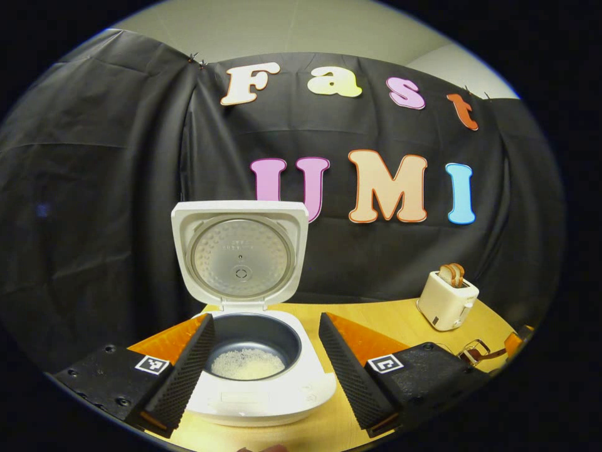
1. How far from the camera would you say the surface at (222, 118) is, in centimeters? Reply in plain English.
Looking through the camera, the surface at (222, 118) is about 70.2 centimeters away.
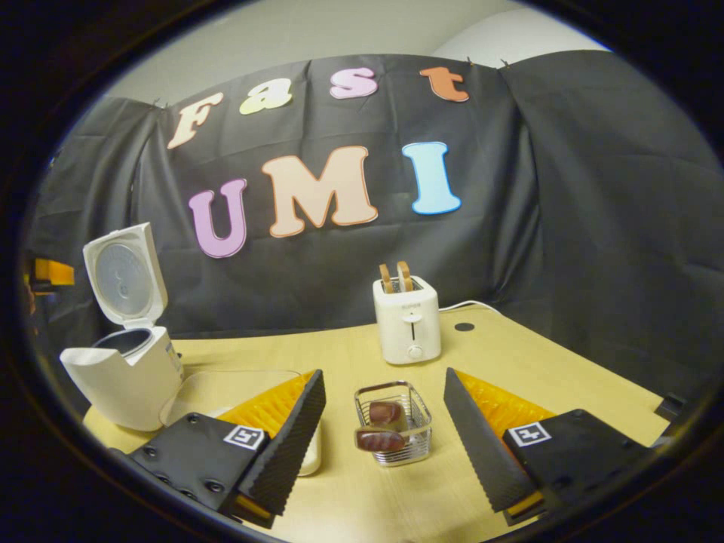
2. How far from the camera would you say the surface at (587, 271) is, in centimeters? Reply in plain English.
Looking through the camera, the surface at (587, 271) is about 57.2 centimeters away.
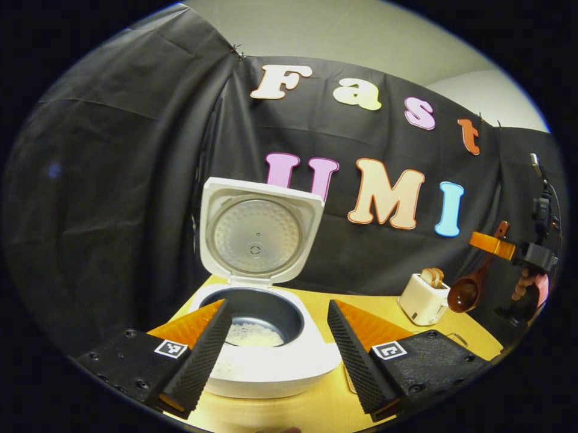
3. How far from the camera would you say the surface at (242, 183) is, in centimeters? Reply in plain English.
Looking through the camera, the surface at (242, 183) is about 32.9 centimeters away.
